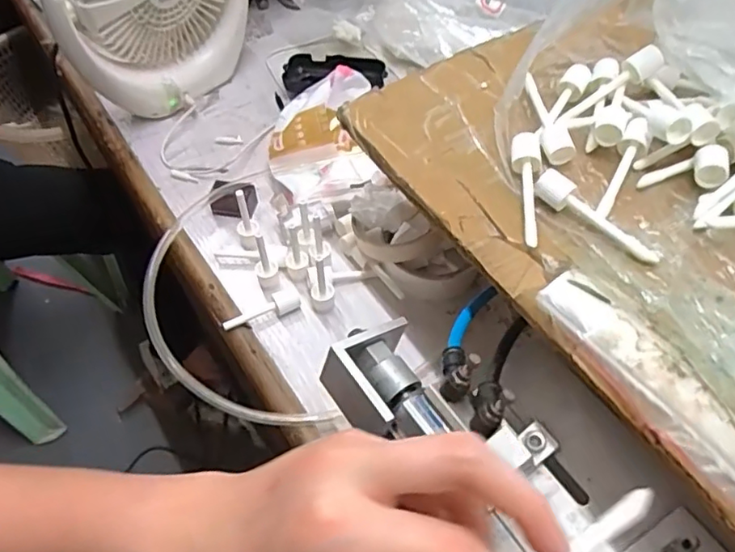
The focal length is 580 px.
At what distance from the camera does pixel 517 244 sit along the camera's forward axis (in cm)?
34.8

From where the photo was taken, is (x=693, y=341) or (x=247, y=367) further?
(x=247, y=367)

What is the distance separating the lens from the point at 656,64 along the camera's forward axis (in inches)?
15.73

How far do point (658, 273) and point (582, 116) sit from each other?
132mm

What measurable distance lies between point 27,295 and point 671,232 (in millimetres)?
1432

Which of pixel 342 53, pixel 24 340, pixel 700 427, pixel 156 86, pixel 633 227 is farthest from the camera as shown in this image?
pixel 24 340

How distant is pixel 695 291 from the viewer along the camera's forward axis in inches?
12.64

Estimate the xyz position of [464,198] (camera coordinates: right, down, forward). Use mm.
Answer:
(63, -50, 376)

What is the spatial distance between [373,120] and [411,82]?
0.158 feet

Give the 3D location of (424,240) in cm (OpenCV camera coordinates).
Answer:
(4.6, -2.8, 46.7)

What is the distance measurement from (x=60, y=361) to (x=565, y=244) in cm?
135.7

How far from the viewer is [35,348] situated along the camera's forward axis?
138.1cm

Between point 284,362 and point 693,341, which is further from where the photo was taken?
point 284,362

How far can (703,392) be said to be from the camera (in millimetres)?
275

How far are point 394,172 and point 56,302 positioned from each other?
125.9cm

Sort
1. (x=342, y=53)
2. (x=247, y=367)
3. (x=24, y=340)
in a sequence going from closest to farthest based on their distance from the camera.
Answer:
1. (x=247, y=367)
2. (x=342, y=53)
3. (x=24, y=340)

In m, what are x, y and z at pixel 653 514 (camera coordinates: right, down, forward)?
(0.163, 0.136, 0.331)

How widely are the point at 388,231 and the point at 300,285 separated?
8.9cm

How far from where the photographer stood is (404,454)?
193 millimetres

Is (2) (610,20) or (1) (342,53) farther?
(1) (342,53)

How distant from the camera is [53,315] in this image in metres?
1.381

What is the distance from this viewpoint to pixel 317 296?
47.4cm

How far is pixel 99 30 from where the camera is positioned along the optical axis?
1.750 ft
